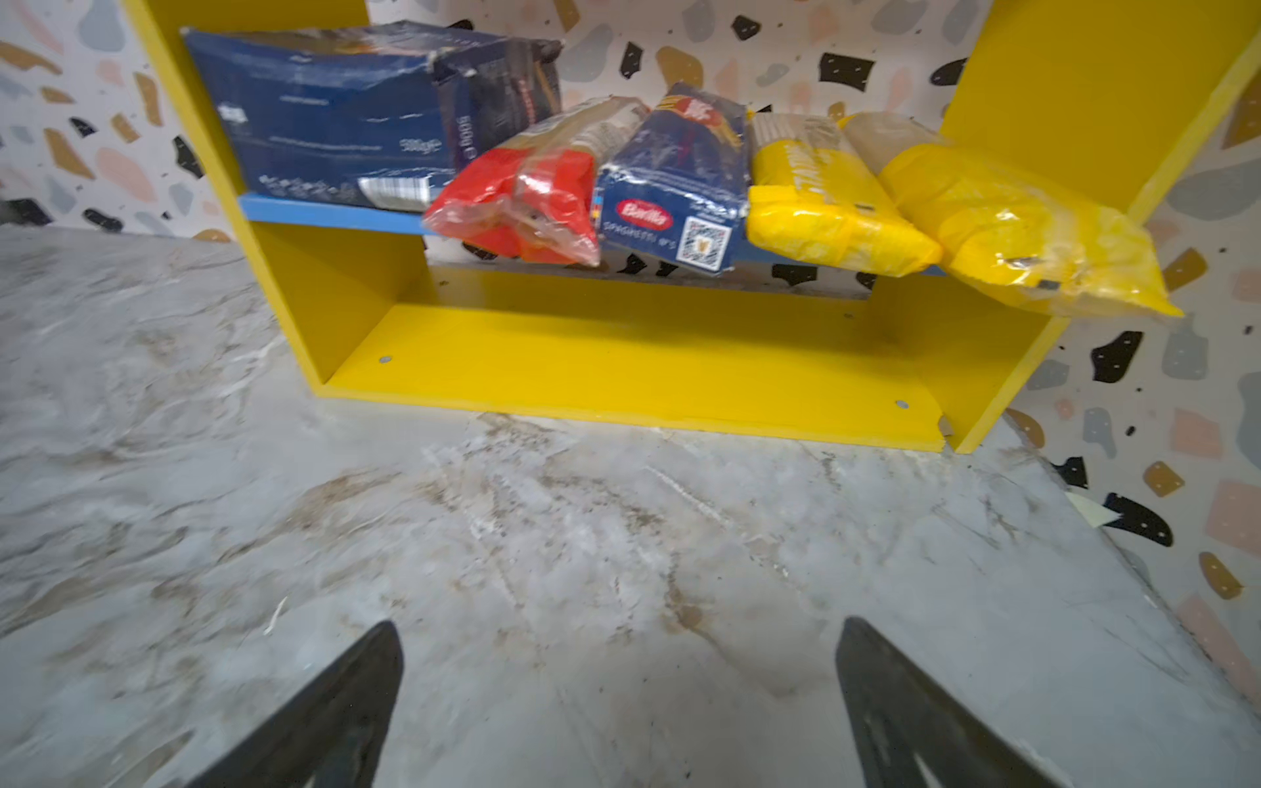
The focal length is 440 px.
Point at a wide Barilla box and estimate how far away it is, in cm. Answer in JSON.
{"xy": [672, 187], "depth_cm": 19.6}
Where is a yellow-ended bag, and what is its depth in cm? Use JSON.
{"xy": [825, 217], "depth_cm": 20.6}
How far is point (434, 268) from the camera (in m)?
0.484
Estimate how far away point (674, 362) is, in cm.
38.2
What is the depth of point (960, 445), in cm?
32.9
